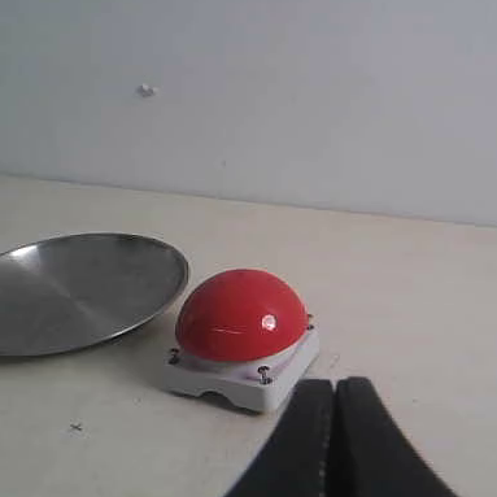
> For alignment with the button at pixel 240,331, would you move the gripper left or right?
left
> Estimate the distance from the camera to the button at pixel 240,331. Measure in centimeters. Leave out the unit.
40.4
